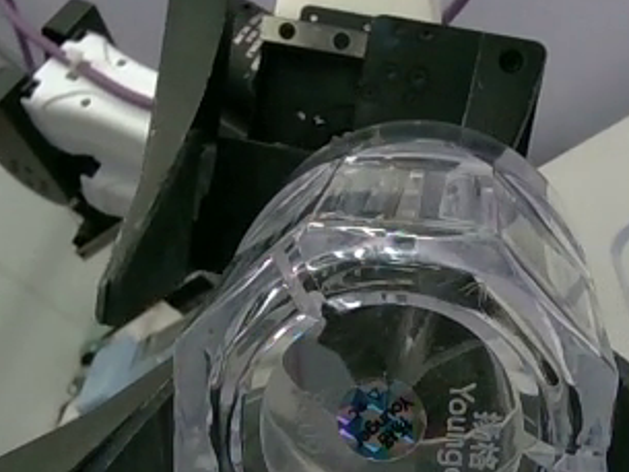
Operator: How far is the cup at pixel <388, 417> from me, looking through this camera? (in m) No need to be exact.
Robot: Depth: 0.11 m.
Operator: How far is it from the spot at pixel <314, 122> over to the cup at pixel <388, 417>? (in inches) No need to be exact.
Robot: Around 7 in.
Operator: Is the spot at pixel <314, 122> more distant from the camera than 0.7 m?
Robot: No
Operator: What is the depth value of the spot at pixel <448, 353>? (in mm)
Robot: Approximately 110 mm.
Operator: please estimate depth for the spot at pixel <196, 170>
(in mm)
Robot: Its depth is about 258 mm.
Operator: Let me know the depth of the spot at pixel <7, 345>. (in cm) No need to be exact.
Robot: I'd say 298 cm.
